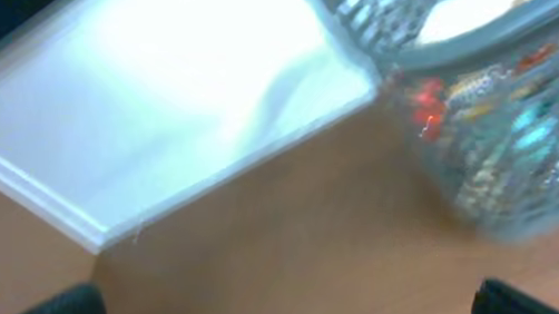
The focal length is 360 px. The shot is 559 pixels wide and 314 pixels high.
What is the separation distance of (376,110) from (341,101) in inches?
2.74

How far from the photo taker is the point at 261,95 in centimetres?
66.0

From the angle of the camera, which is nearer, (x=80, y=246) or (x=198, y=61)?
(x=198, y=61)

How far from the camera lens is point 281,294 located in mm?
474

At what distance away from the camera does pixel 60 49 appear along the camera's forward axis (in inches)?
22.85

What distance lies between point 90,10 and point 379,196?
503 mm

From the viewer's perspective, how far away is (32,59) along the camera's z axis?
1.919 feet

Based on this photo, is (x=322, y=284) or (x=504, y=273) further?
(x=322, y=284)

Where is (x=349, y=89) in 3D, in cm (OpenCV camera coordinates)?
(13.0, -12.4, 67.1)

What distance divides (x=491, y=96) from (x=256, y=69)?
1.489 feet

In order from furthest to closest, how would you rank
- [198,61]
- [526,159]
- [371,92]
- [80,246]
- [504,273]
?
1. [80,246]
2. [371,92]
3. [198,61]
4. [504,273]
5. [526,159]

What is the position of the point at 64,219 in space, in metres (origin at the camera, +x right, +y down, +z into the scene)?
(-0.444, 0.130, 0.759)

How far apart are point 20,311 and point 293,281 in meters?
0.469

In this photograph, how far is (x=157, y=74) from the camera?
61.8 cm

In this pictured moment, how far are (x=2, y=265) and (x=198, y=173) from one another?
35.8cm

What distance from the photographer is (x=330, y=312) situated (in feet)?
1.376

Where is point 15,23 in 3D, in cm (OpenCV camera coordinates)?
(-39.0, -19.6, 56.0)

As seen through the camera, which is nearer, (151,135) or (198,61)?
(198,61)

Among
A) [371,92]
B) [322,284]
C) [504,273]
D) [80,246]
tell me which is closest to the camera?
[504,273]

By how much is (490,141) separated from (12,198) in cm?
79.2

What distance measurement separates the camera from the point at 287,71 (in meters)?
0.640

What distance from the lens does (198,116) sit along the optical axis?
0.669 m

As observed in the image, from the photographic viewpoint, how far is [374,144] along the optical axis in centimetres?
59.5
